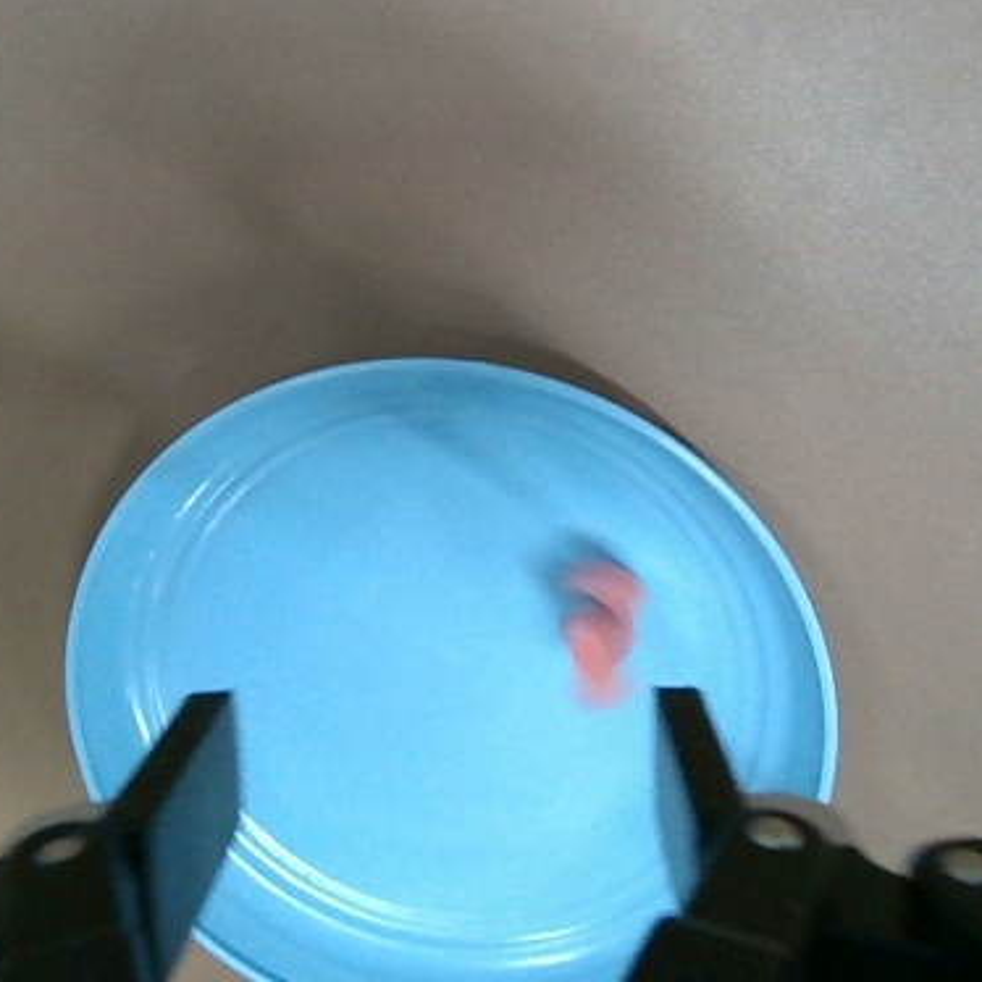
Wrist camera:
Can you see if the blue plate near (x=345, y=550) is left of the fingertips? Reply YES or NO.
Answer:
YES
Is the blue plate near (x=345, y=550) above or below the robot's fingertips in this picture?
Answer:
above
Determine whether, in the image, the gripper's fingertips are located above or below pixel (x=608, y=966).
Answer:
above
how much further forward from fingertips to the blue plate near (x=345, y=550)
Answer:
about 0.102 m
